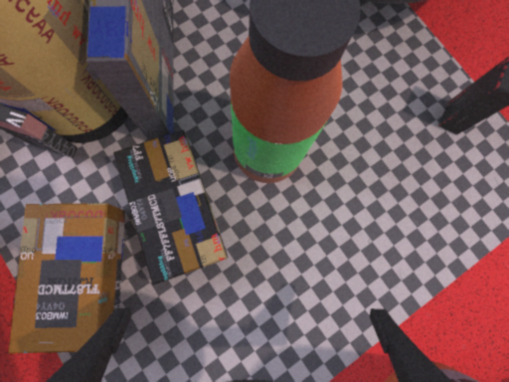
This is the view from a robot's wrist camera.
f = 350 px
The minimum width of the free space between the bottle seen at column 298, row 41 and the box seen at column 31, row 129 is 9.6 centimeters.
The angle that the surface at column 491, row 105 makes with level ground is 90°.
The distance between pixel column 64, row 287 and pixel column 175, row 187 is 7.3 centimeters.
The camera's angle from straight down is 11°.
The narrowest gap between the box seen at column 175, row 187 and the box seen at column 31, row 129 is 3.2 centimeters.
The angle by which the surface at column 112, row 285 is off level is 90°.
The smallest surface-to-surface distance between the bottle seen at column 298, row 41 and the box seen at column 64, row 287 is 7.3 centimeters.
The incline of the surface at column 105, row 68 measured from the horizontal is 90°.
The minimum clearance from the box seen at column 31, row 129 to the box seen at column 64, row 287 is 3.2 centimeters.
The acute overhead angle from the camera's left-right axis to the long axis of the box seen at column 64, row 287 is 89°.
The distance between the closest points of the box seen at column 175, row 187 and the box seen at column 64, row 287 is 0.9 centimeters.
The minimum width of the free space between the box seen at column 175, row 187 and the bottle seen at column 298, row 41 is 2.3 centimeters.
